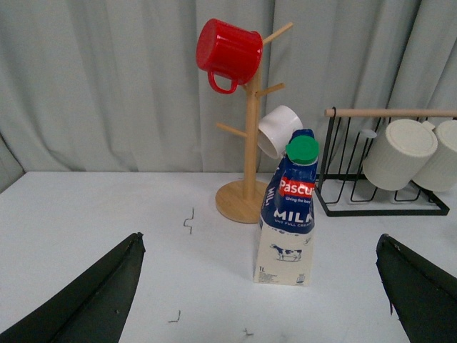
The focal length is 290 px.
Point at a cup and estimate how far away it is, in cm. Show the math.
Pixel: (229, 50)
Opposite edges: (216, 90), (236, 26)
Size in pixels = √((236 − 216)² + (90 − 26)²) = 67 px
Physical size ≈ 8.5 cm
Depth = focal length × physical size / size in pixels = 290 × 8.5 / 67 = 36.8 cm
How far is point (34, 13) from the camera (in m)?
0.444
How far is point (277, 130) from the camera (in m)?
0.470
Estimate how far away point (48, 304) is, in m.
0.066
